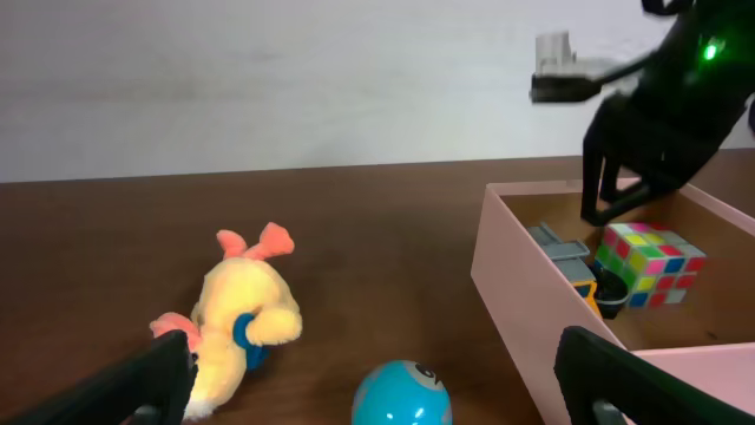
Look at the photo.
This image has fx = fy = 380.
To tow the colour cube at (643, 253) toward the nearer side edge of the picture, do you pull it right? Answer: yes
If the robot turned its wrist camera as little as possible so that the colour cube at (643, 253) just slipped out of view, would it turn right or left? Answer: left
